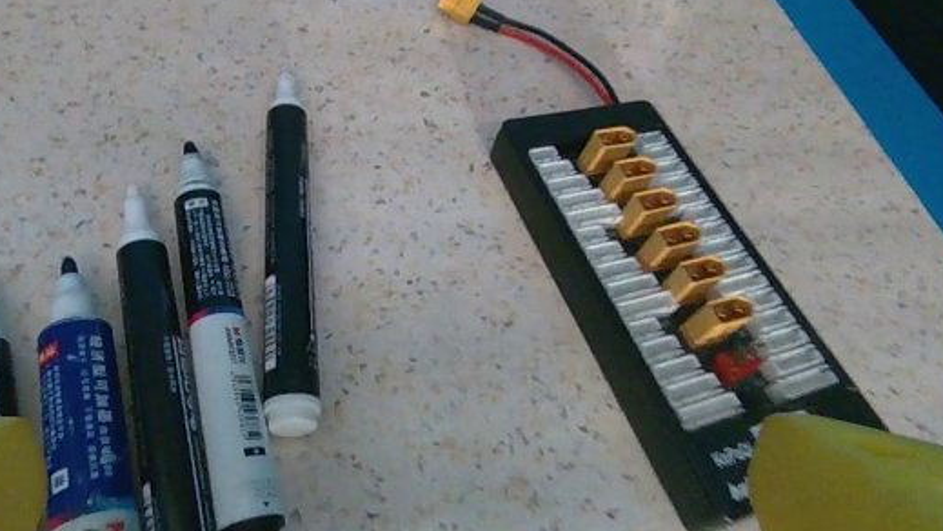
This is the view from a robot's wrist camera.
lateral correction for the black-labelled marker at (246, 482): left
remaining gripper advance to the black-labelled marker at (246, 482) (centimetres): 5.3
